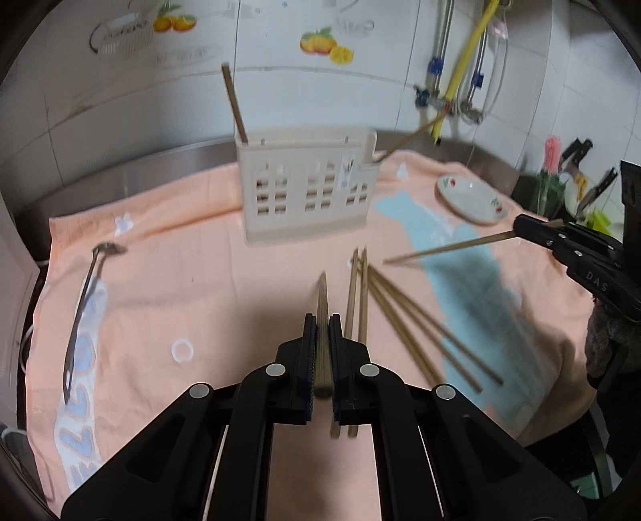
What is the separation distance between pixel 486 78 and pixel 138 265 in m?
0.879

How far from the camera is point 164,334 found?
0.711 ft

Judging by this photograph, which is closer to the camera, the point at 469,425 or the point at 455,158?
the point at 469,425

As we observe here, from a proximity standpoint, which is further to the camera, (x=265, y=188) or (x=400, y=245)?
(x=400, y=245)

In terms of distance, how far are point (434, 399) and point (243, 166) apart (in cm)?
27.0

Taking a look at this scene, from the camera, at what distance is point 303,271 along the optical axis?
310 millimetres

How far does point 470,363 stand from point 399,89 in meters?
0.497

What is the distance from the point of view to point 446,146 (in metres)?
0.528

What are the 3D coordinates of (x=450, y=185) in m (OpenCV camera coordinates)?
(0.312, -0.180, 0.528)

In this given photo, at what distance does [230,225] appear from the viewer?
35.6 cm

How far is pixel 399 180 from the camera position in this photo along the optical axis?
0.520 meters

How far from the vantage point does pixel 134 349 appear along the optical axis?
194mm

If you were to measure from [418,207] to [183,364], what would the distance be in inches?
18.62

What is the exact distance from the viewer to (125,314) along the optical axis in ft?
0.690

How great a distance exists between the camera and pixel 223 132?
33.6cm

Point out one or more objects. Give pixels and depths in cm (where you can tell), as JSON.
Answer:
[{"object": "peach towel", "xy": [192, 277], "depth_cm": 27.7}, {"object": "beige utensil holder", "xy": [309, 188], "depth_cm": 29.9}, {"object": "wooden chopstick", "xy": [323, 293]}, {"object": "metal spoon", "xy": [86, 297]}]

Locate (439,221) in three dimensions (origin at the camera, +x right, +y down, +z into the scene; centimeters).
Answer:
(22.9, -7.4, 44.1)

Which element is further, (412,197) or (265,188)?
(412,197)
